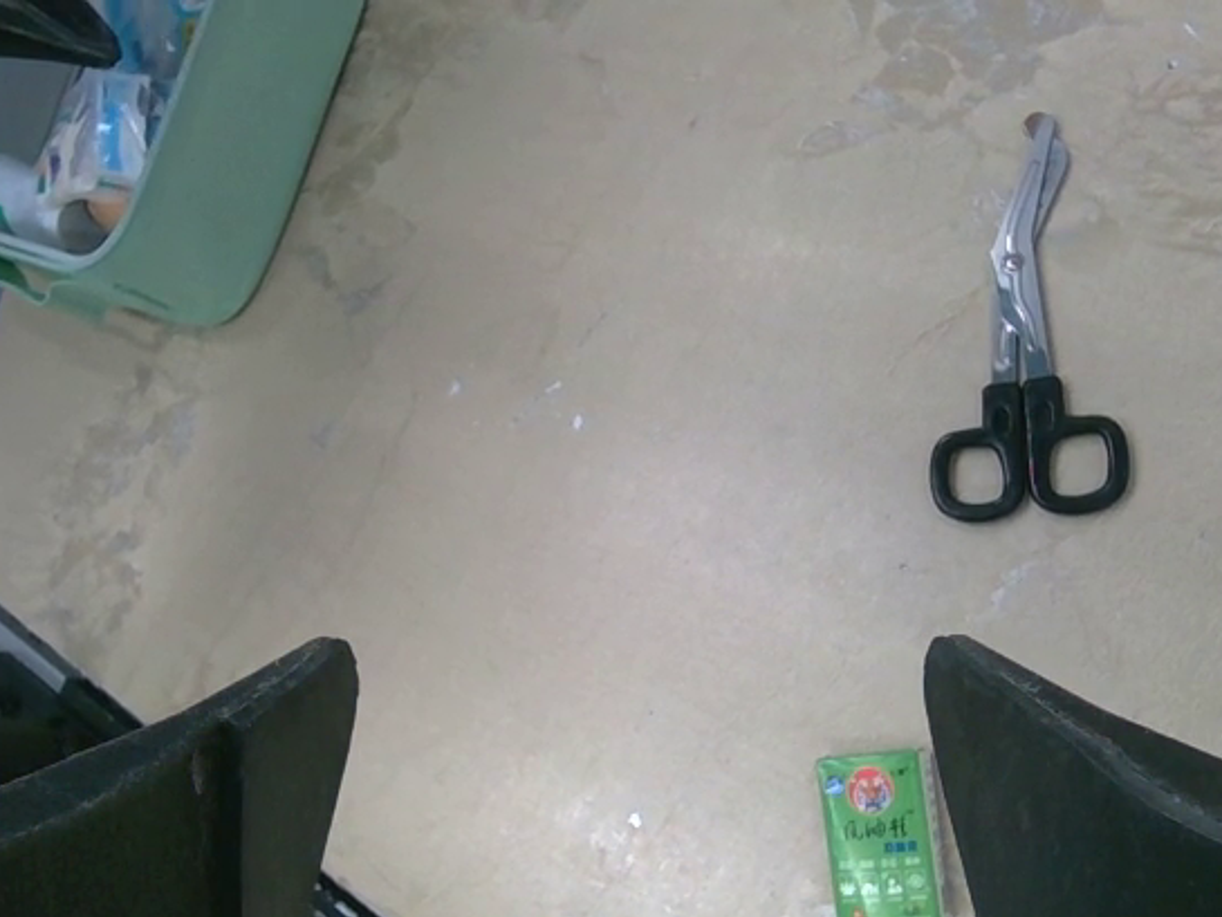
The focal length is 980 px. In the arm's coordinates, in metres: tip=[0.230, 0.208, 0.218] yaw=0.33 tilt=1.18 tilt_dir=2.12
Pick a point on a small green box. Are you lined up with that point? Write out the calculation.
Small green box: at (877, 785)
Going straight down, the gripper lands at: (937, 723)
Gap right in the image: about -0.017 m
Gap up in the image: about -0.021 m
Image right, in the arm's axes = (cos(yaw), sin(yaw)) = (cos(0.33), sin(0.33)) = (0.946, 0.324)
Image up, in the arm's axes = (-sin(yaw), cos(yaw)) = (-0.324, 0.946)
Move = gap right * image right + gap up * image up = -0.017 * (0.946, 0.324) + (-0.021) * (-0.324, 0.946) = (-0.009, -0.025) m
Goal = tip + move = (0.230, 0.208) + (-0.009, -0.025) = (0.221, 0.183) m
Length of the move = sqrt((-0.009)^2 + (-0.025)^2) = 0.027 m
Lined up (within 0.02 m)? 0.027 >= 0.02, so no
